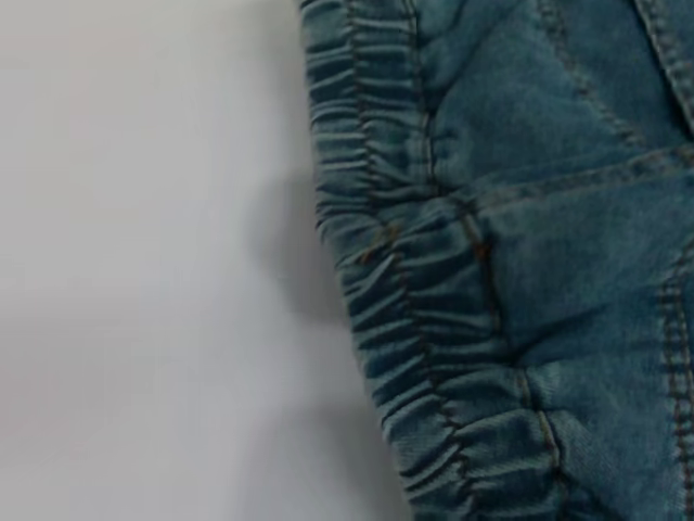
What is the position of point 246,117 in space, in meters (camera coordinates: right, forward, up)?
(-0.045, 0.322, 0.071)

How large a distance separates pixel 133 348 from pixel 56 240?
2.48 inches

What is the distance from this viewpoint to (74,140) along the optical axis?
0.32m

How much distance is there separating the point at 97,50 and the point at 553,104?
0.730 feet

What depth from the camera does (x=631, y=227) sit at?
0.26m

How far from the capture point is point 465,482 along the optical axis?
25.1 centimetres

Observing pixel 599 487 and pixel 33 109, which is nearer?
pixel 599 487

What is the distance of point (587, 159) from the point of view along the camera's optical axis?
0.922ft

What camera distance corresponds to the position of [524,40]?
0.31 m

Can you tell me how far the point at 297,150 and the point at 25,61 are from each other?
0.14 metres

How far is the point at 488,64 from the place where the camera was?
1.017 ft

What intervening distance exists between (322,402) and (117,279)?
0.11 meters

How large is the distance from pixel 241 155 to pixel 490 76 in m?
0.12

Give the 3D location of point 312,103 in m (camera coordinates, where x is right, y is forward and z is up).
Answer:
(-0.013, 0.318, 0.077)

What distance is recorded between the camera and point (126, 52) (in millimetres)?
333

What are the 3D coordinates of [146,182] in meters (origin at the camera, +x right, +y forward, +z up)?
(-0.090, 0.311, 0.038)

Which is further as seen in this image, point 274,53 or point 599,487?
point 274,53

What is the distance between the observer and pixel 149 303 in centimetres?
29.2

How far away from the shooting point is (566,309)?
0.849 ft

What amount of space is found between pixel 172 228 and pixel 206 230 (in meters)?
0.01
